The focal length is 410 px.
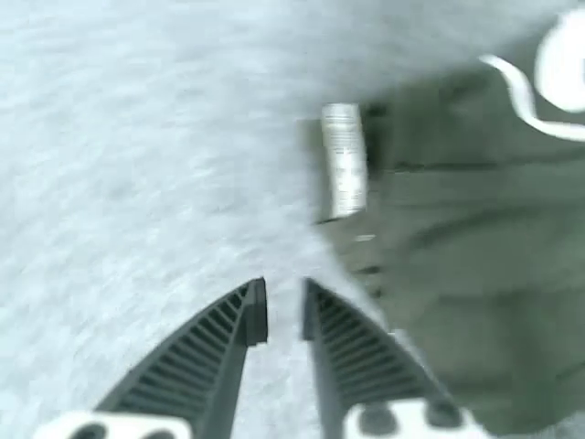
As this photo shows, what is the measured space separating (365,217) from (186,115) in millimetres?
122

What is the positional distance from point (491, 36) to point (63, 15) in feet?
0.824

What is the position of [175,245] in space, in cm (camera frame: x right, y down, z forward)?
(-7.1, 1.5, 25.4)

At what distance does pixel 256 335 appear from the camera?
0.395 feet

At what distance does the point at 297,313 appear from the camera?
245mm

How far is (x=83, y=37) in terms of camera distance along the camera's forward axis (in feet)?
0.833

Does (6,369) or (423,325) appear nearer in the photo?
(423,325)

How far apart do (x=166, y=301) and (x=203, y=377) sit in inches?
7.02

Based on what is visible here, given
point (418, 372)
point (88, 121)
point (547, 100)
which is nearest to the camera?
point (418, 372)

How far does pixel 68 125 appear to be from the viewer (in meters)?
0.259

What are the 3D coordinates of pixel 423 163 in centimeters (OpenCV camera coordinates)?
(7.4, -3.2, 23.0)

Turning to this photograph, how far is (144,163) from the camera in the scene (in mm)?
253

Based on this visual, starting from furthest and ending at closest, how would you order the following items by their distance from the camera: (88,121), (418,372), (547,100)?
(88,121), (547,100), (418,372)

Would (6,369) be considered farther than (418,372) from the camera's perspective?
Yes

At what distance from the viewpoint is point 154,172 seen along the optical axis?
0.253 m

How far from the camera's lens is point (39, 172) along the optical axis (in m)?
0.265

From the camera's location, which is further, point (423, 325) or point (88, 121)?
point (88, 121)

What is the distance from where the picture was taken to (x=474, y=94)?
0.735 feet

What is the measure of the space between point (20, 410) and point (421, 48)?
34.2 cm

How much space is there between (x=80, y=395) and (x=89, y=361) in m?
0.024

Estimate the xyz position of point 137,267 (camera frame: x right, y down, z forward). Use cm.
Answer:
(-9.6, 2.9, 25.9)

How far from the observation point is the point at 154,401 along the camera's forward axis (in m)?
0.082

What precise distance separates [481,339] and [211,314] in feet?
0.592
